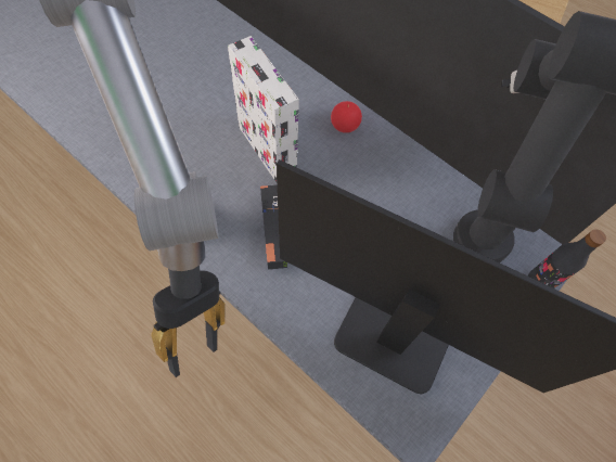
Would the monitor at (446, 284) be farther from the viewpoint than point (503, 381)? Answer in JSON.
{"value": false}

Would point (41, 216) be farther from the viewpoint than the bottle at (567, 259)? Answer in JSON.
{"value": true}

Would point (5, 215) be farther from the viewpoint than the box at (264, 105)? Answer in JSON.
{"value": true}

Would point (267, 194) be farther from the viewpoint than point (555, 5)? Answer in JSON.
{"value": false}

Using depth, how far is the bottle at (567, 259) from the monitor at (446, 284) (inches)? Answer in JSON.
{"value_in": 15.5}

